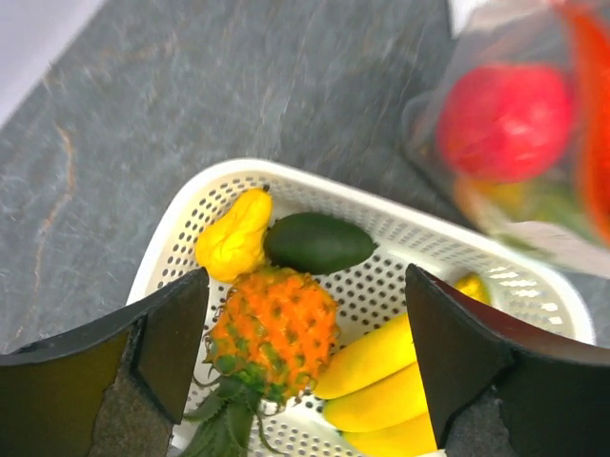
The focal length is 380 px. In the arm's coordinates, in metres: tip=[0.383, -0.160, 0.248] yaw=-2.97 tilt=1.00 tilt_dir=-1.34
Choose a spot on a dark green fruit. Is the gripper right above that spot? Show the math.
Dark green fruit: at (315, 243)
Going straight down, the gripper lands at: (331, 276)
Gap right in the image ≈ -0.012 m
Gap up in the image ≈ 0.030 m
Image right, in the arm's axes = (cos(yaw), sin(yaw)) = (cos(-2.97), sin(-2.97)) = (-0.985, -0.171)
Image up, in the arm's axes = (-sin(yaw), cos(yaw)) = (0.171, -0.985)
Move = gap right * image right + gap up * image up = -0.012 * (-0.985, -0.171) + 0.030 * (0.171, -0.985) = (0.017, -0.027) m
Target = tip + move = (0.383, -0.160) + (0.017, -0.027) = (0.400, -0.187) m
Length of the move = sqrt(0.017^2 + (-0.027)^2) = 0.032 m
Lined up (within 0.02 m)? 0.032 >= 0.02, so no
